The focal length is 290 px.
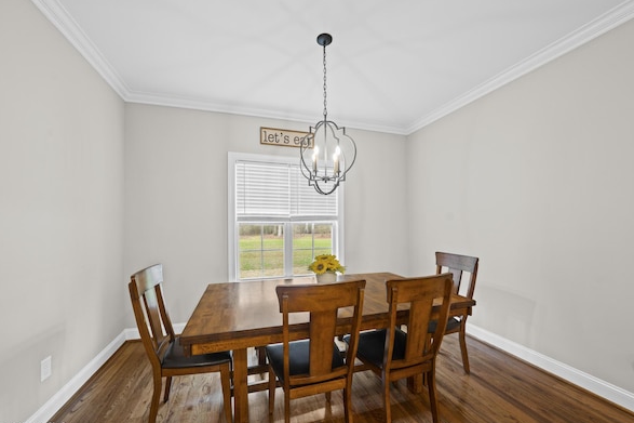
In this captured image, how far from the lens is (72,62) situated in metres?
2.26

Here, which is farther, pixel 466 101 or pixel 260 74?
pixel 466 101

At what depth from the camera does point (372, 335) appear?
7.03 feet

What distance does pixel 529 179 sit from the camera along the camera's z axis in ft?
8.97

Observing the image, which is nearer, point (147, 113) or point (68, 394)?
point (68, 394)

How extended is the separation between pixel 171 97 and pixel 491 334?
437 cm

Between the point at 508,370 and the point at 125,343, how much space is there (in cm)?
378

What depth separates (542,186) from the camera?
8.61 ft

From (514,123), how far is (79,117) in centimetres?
389

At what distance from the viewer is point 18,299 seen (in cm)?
165

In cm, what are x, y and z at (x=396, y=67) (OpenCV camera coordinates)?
(76, -137, 282)

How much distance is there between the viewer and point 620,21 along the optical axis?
212cm

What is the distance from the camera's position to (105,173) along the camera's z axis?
2.77 m

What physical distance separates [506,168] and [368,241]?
75.0 inches

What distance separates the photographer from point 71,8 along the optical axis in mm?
2019

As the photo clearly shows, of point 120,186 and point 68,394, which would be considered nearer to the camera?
point 68,394

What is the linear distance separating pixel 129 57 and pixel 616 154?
157 inches

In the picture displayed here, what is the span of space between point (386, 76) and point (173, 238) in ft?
9.53

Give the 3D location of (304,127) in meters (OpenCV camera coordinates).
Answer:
(-0.18, -1.12, 3.93)

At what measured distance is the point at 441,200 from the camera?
379cm

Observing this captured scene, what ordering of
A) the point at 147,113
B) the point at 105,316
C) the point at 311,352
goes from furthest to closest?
the point at 147,113 > the point at 105,316 > the point at 311,352

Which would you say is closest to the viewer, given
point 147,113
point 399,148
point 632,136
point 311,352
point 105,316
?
point 311,352

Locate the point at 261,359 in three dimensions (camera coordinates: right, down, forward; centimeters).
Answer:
(-45, 122, 236)
